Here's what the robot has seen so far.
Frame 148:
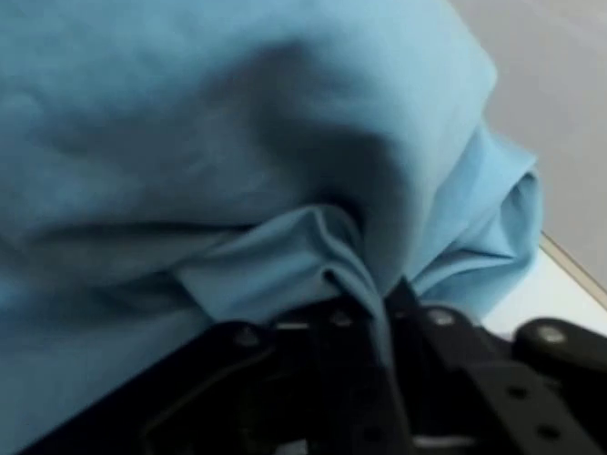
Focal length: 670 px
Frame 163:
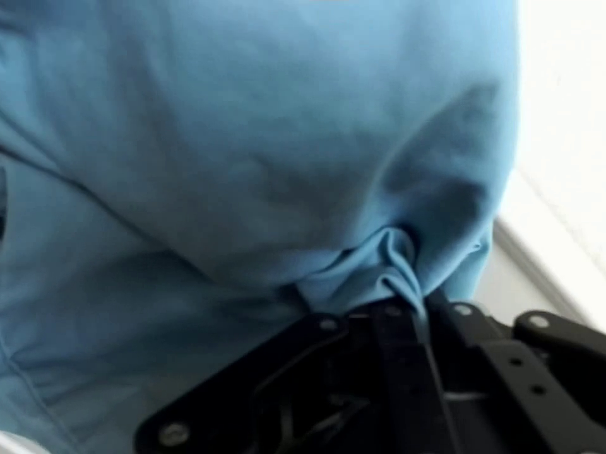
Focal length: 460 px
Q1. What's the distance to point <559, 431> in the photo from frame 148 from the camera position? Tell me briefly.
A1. Close to 94 mm.

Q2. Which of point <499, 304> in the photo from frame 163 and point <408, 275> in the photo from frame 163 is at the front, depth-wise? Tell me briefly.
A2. It's point <408, 275> in the photo from frame 163.

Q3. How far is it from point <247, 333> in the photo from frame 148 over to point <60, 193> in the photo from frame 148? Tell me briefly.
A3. 43 mm or so.

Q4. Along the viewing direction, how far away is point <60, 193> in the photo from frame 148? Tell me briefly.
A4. That's 120 mm.

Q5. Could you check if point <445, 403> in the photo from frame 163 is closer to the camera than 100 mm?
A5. yes

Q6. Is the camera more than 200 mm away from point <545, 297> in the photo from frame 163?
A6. yes

